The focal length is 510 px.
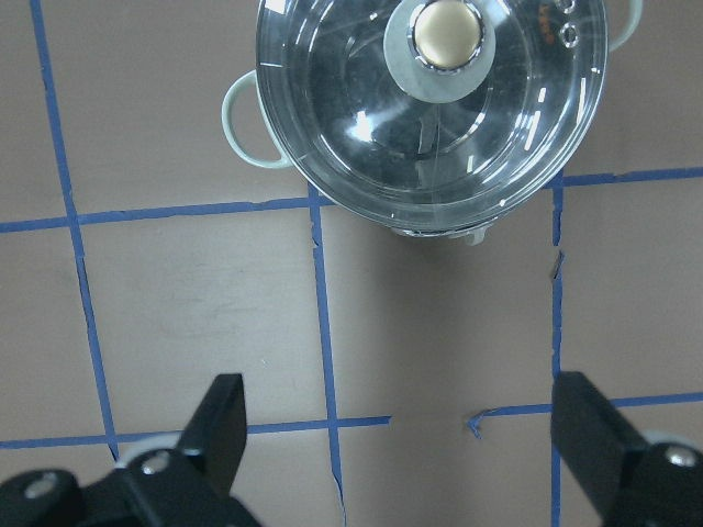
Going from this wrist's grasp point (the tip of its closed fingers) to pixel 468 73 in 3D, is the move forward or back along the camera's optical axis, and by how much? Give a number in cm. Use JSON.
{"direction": "forward", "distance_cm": 15.3}

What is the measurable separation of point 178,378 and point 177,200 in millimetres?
185

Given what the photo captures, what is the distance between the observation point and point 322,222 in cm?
50.6

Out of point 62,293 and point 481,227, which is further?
point 62,293

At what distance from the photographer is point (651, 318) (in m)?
0.524

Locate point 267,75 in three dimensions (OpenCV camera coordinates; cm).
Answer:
(-6.5, -13.1, 36.0)

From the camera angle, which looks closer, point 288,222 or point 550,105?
point 550,105

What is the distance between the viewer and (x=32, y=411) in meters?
0.540

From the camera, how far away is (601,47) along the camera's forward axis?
351mm

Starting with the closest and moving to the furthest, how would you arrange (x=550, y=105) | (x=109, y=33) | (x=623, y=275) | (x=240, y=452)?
(x=240, y=452), (x=550, y=105), (x=109, y=33), (x=623, y=275)

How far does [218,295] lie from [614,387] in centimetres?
42.1

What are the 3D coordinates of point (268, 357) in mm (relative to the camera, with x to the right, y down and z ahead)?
(-95, 99, 531)

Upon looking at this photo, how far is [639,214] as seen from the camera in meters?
0.506

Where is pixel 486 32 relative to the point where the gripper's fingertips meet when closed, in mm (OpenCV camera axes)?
(62, -173, 142)

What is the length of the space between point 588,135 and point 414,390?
0.306 m

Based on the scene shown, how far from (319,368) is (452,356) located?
138 millimetres

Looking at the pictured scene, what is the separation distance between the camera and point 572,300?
1.708 ft

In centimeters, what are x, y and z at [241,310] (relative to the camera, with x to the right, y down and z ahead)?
(-12.1, 4.9, 52.1)

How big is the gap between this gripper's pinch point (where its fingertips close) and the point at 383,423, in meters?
0.407

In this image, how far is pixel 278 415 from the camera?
542 mm

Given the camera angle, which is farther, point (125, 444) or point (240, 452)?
point (125, 444)

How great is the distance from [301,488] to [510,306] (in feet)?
0.972

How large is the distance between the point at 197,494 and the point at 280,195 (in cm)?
42.9

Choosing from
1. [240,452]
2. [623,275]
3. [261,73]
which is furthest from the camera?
[623,275]

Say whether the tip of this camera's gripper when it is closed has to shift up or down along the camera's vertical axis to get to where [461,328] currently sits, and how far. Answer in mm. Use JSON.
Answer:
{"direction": "down", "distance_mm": 30}

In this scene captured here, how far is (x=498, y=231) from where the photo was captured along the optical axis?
508 millimetres

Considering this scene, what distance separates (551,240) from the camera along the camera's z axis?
51.0 centimetres
